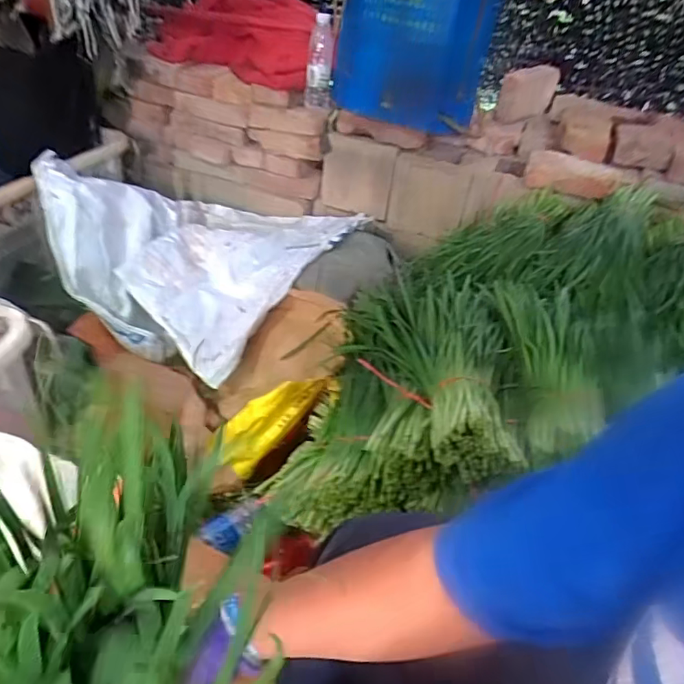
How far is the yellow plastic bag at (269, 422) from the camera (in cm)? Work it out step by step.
Edges: (328, 377), (234, 474)
Real span ≈ 24.3 cm
Span in the image = √((328 - 234)² + (474 - 377)²) = 135 px
Focal length ≈ 520 px
Distance = focal length × real span / span in the image = 520 × 24.3 / 135 = 93.6 cm
